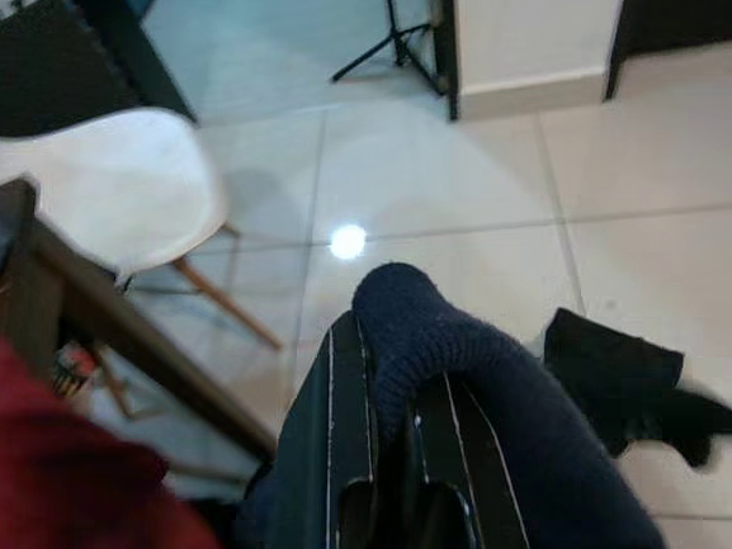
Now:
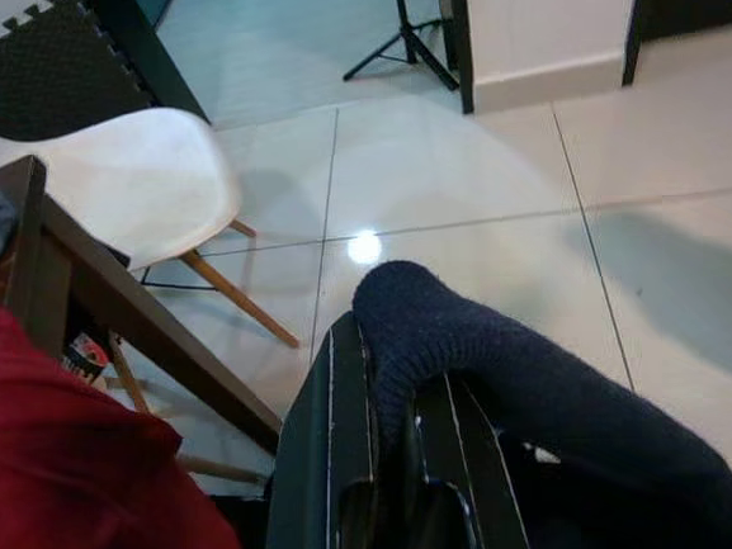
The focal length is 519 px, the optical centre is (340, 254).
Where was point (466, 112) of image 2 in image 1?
[452, 119]
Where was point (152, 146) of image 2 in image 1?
[139, 149]
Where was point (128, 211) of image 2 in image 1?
[114, 215]
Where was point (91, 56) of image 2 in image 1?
[77, 52]
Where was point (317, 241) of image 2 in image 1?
[303, 245]
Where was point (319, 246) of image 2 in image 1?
[304, 250]
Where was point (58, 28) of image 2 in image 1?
[44, 22]
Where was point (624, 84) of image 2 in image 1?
[606, 99]
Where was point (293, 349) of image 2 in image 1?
[276, 352]
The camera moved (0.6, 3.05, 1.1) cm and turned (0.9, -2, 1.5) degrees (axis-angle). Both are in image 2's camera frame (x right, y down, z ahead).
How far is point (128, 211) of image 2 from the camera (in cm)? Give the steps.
Match in image 1: (114, 215)
Lens distortion: small
With the camera's turn undone = (114, 215) rotated by (-0.9, 2, -1.5) degrees = (135, 229)
Parallax in y = 229 - 211 = 18 px
Pixels from centre = 229 - 254 = -25 px
Depth = (focal length * move down - pixels from centre * move ahead) / parallax = (519 * 3.05 - (-25) * 1.1) / 18 = (1582.95 - (-27.5)) / 18 = 1610.45 / 18 = 89.5 cm
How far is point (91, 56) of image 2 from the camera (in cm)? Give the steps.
Match in image 1: (77, 52)
Lens distortion: small
With the camera's turn undone = (77, 52) rotated by (-0.9, 2, -1.5) degrees = (96, 71)
Parallax in y = 71 - 56 = 15 px
Pixels from centre = 71 - 254 = -183 px
Depth = (focal length * move down - pixels from centre * move ahead) / parallax = (519 * 3.05 - (-183) * 1.1) / 15 = (1582.95 - (-201.3)) / 15 = 1784.25 / 15 = 119.0 cm
